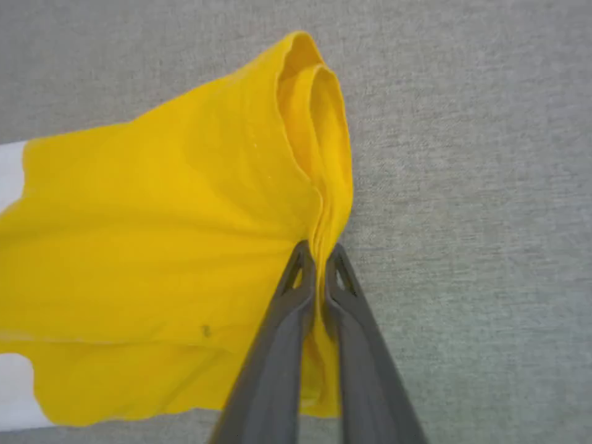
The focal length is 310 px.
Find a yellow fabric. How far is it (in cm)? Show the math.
Pixel: (116, 286)
Edge pixels: (74, 133), (187, 409)
Size in pixels = √((187 - 74)² + (409 - 133)²) = 298 px
Real size ≈ 12.4 cm
Depth = focal length × real size / size in pixels = 310 × 12.4 / 298 = 12.9 cm
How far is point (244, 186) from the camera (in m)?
0.105
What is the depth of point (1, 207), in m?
0.133
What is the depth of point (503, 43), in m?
0.109
